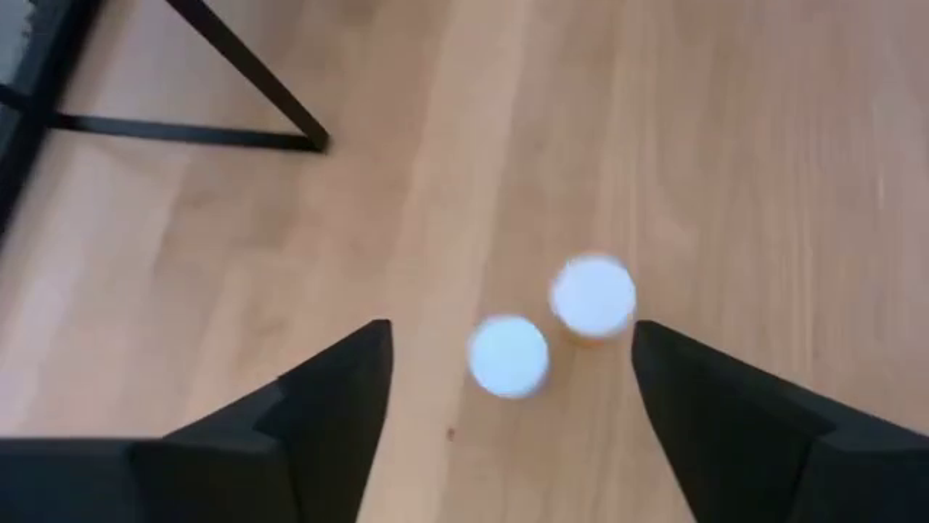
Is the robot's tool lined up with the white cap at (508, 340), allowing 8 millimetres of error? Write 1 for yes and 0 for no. 0
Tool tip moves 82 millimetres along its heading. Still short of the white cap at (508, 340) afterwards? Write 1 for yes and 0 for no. 0
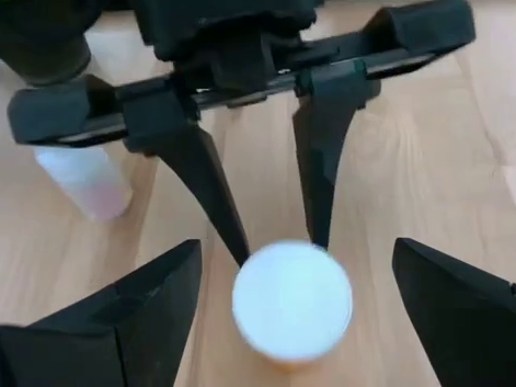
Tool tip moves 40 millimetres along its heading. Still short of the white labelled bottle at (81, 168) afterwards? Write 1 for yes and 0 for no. 1
